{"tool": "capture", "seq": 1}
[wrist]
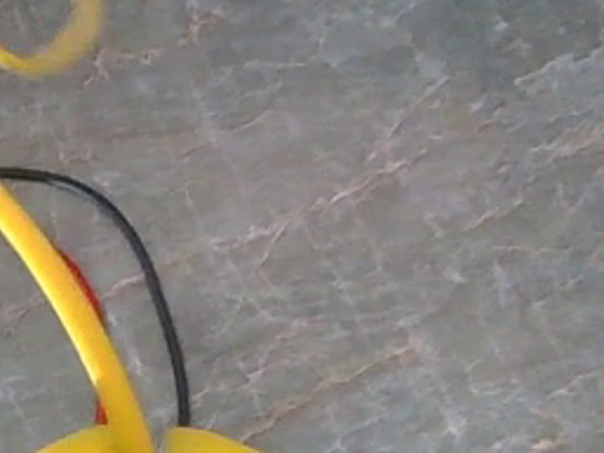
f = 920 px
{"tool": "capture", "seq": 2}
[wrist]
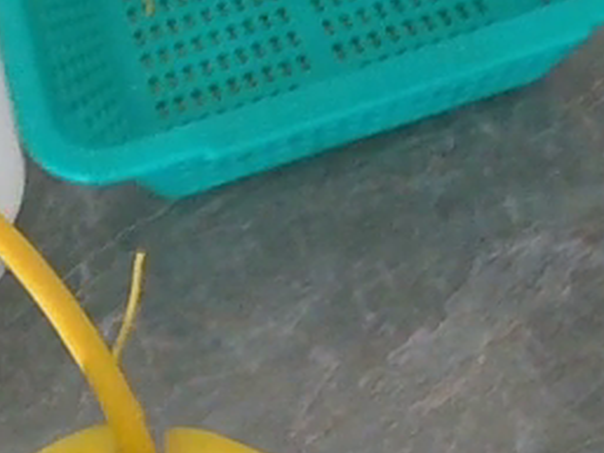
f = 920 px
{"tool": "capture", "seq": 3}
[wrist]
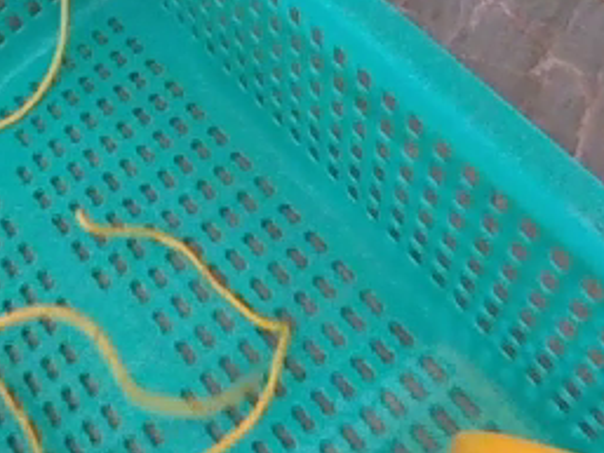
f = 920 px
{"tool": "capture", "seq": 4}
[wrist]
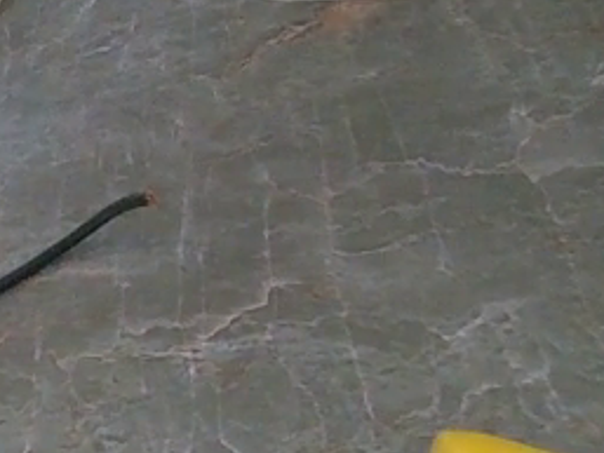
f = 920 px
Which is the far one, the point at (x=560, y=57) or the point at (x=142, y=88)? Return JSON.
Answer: {"answer": "point at (x=142, y=88)"}
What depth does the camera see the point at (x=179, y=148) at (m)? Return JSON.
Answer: {"answer_m": 0.227}
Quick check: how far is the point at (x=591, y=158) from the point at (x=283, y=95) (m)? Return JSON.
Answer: {"answer_m": 0.071}
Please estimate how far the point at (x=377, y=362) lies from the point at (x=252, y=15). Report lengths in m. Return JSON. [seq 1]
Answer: {"answer_m": 0.112}
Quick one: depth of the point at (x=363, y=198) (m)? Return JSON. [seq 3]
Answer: {"answer_m": 0.327}
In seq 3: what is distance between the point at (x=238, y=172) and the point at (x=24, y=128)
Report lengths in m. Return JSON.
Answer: {"answer_m": 0.100}
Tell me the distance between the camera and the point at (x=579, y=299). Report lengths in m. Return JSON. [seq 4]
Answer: {"answer_m": 0.181}
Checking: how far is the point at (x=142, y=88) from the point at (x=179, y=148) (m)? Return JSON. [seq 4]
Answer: {"answer_m": 0.024}
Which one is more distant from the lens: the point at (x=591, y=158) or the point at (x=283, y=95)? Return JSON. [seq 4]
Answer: {"answer": "point at (x=283, y=95)"}
